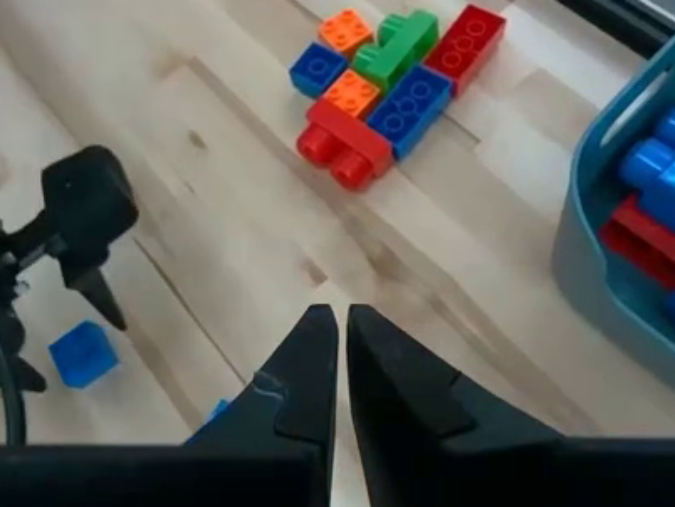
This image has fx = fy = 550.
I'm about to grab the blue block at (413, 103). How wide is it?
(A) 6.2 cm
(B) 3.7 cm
(B) 3.7 cm
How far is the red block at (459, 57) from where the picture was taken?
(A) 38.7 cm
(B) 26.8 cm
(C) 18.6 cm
(A) 38.7 cm
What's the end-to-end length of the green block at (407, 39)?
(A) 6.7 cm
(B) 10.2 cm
(A) 6.7 cm
